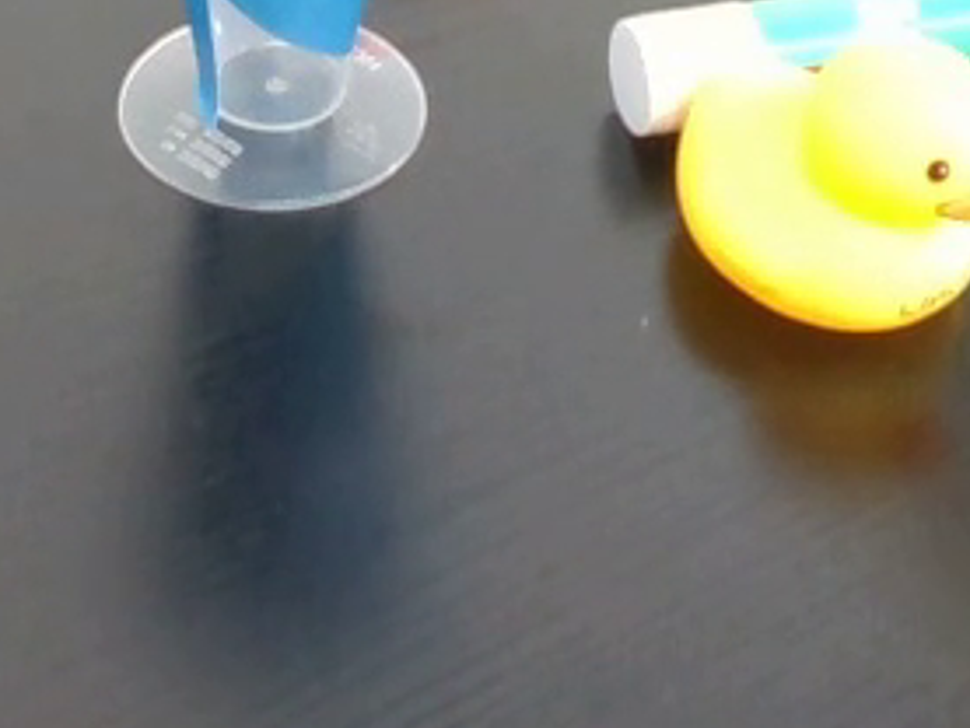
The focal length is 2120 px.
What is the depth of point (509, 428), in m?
0.300
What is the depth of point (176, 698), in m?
0.259
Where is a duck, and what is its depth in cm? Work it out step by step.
Position in the image: (845, 194)
Edge pixels: (818, 71), (880, 330)
Apparent span = sqrt((880 - 818)**2 + (330 - 71)**2) = 266 px
Actual span ~ 3.9 cm
Distance from the camera = focal length * actual span / apparent span = 2120 * 3.9 / 266 = 31.1 cm
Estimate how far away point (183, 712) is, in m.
0.257
